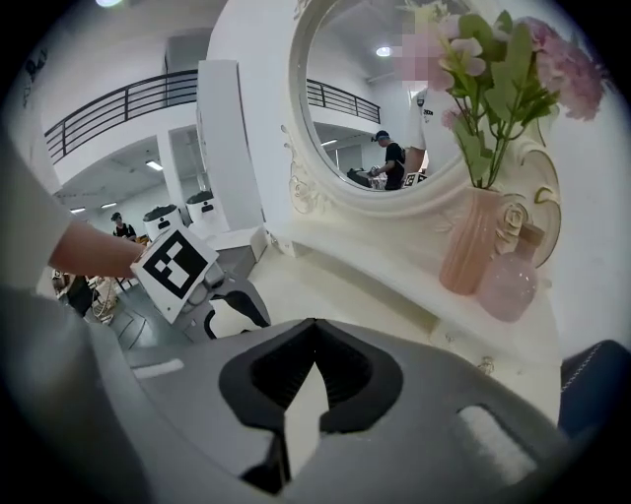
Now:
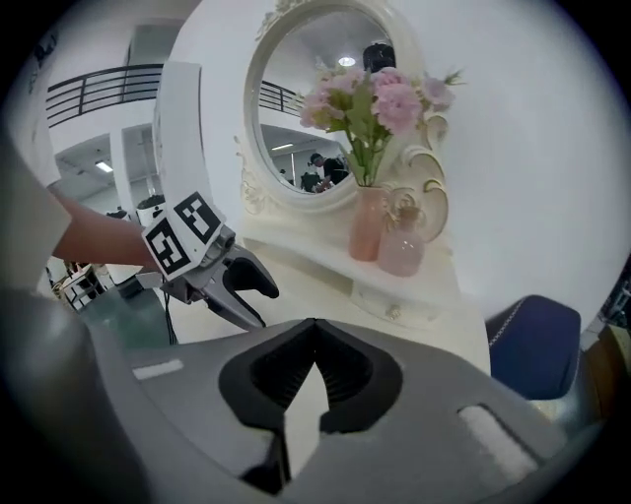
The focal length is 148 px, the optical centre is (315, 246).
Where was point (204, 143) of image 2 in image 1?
[249, 139]
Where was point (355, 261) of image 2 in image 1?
[446, 292]
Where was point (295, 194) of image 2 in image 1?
[357, 191]
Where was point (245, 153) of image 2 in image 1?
[294, 143]
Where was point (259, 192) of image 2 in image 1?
[312, 188]
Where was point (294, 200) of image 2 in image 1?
[356, 198]
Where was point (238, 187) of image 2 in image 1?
[286, 183]
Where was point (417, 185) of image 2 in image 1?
[528, 193]
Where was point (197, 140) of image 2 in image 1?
[242, 136]
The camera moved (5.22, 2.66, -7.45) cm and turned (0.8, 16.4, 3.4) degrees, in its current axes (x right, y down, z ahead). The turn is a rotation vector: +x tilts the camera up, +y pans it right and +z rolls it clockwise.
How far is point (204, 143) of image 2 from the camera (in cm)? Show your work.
Same point in image 1: (249, 139)
Lens distortion: too large to triangulate
Depth by eye ≈ 68.4 cm
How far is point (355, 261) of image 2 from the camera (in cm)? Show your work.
Same point in image 1: (446, 292)
Lens distortion: too large to triangulate
Depth by eye ≈ 26.9 cm
